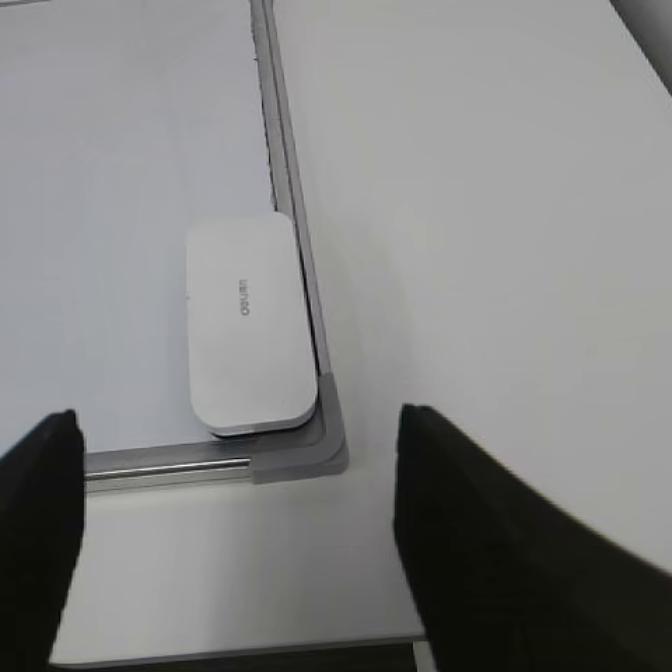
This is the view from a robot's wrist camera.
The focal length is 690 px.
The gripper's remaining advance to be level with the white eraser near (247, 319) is 22.1 centimeters.
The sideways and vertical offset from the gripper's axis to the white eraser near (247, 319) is 1.0 centimeters right and 7.8 centimeters down.
